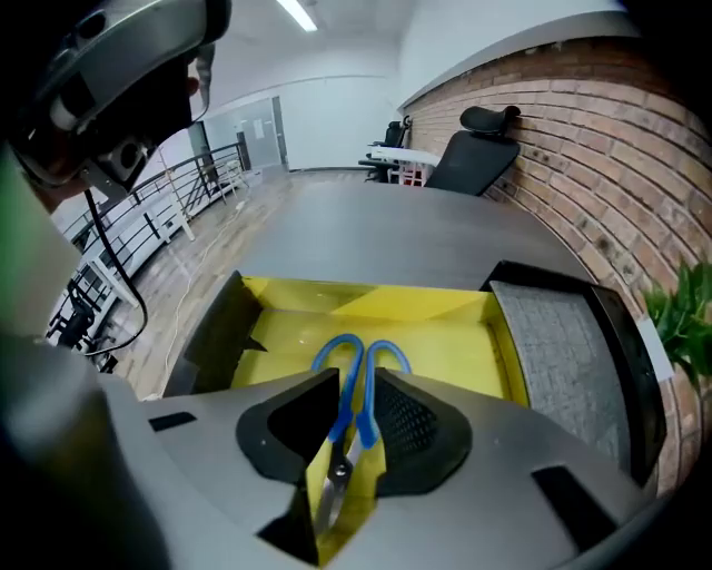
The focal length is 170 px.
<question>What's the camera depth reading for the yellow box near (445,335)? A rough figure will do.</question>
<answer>about 14 cm</answer>
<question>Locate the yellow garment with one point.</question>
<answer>no yellow garment visible</answer>
